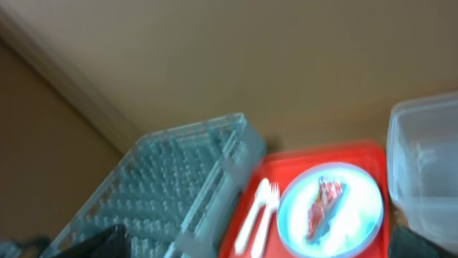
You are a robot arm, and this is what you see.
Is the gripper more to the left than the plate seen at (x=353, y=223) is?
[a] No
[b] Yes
[b] Yes
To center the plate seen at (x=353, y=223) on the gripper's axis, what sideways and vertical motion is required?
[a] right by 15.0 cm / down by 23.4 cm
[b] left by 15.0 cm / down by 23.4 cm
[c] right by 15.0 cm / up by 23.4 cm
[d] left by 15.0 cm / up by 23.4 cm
[a] right by 15.0 cm / down by 23.4 cm
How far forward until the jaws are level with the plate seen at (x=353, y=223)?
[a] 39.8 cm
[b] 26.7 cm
[b] 26.7 cm
